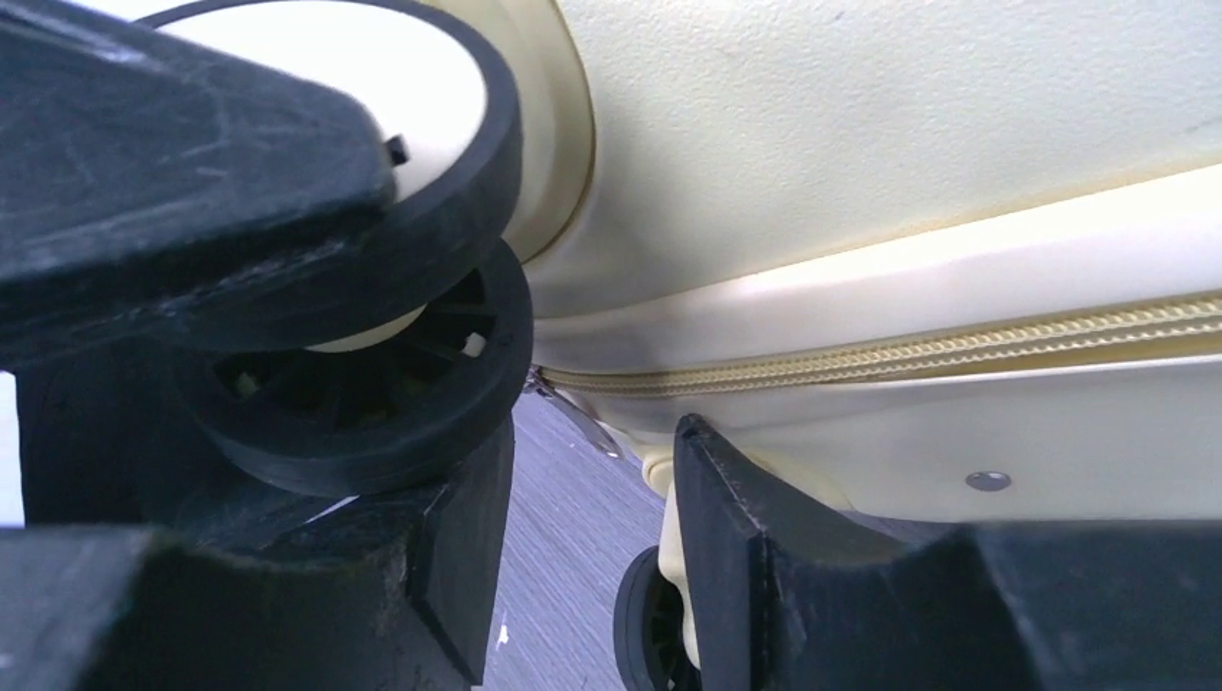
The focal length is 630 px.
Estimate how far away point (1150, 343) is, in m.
0.101
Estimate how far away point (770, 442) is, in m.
0.160
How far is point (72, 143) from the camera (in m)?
0.047
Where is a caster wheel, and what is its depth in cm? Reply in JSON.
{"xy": [337, 423], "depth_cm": 9.2}
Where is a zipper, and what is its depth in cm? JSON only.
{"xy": [1169, 327], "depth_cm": 9.8}
